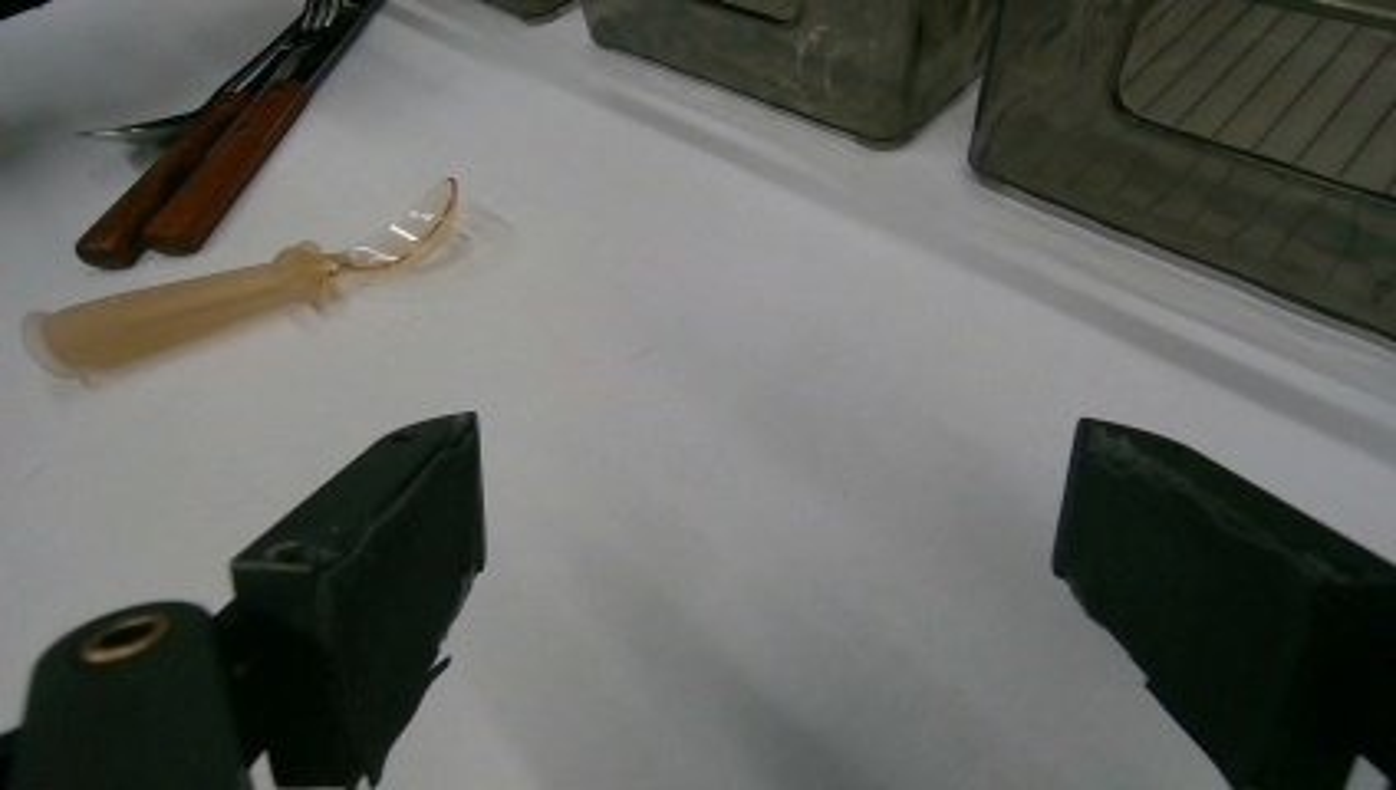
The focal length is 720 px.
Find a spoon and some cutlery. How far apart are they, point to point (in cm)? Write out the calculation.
Spoon: pixel (232, 288), depth ≈ 21.2 cm
Cutlery: pixel (189, 176), depth ≈ 26.3 cm
Gap in the image plane ≈ 7.0 cm
Depth gap = 26.3 - 21.2 = 5.1 cm
Straight-line distance = sqrt(gap in the image plane^2 + depth gap^2) = sqrt(7.0^2 + 5.1^2) = 8.7 cm
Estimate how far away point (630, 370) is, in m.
0.18
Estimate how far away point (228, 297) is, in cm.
21.1
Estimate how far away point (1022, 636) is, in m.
0.13
